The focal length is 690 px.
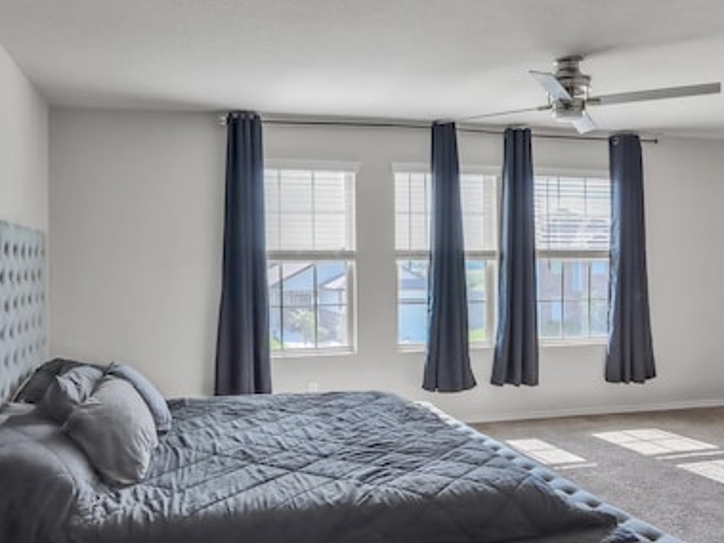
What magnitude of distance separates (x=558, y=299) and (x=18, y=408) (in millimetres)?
4467

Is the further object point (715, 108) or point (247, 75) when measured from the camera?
point (715, 108)

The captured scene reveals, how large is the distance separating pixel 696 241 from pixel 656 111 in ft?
5.41

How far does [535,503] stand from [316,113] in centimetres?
367

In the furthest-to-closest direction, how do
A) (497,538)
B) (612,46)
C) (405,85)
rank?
(405,85), (612,46), (497,538)

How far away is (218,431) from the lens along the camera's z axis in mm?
3120

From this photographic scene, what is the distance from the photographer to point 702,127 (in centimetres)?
576

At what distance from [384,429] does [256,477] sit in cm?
85

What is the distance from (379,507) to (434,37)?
2.28 metres

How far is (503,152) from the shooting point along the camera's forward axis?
18.9 ft

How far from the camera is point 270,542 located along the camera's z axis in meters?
2.01

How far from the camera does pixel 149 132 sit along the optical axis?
16.5ft

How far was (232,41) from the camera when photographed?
3.41 meters

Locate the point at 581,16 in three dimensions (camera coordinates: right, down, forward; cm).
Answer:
(100, -116, 314)

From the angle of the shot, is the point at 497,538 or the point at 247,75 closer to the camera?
the point at 497,538

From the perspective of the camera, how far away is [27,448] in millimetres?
2106

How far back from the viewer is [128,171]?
16.4 feet

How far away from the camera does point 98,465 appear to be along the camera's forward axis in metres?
2.38

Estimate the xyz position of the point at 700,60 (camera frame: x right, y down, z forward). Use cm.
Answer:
(188, -118, 385)

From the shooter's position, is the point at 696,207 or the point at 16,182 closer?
the point at 16,182

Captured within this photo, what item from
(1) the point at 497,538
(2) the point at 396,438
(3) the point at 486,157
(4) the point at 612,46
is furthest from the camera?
(3) the point at 486,157

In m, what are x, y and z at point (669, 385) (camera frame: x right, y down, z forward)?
(2.76, 1.02, 6.25)

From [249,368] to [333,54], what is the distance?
7.85 feet
